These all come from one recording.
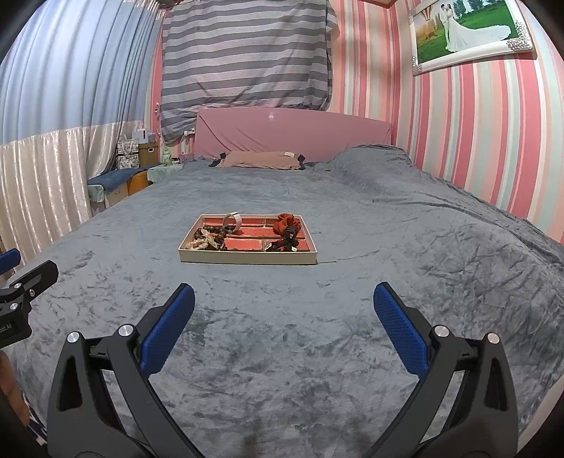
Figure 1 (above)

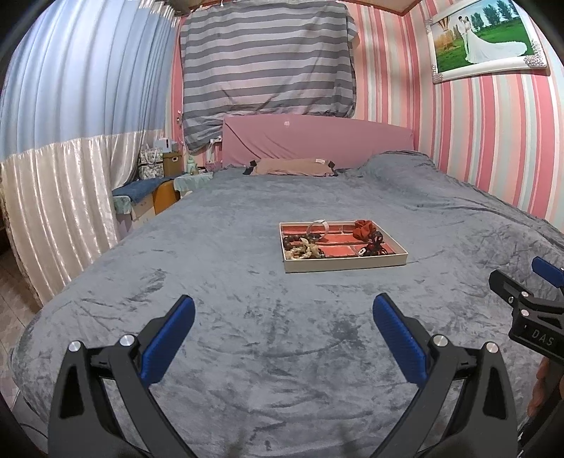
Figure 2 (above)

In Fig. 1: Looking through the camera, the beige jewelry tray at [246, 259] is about 0.49 m away.
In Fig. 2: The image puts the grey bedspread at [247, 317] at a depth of 0.36 m.
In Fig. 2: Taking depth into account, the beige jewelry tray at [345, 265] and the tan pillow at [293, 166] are 1.50 m apart.
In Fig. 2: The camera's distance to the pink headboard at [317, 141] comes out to 1.95 m.
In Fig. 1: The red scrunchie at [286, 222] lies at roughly 0.63 m from the camera.
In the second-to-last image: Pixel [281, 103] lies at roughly 1.92 m from the camera.
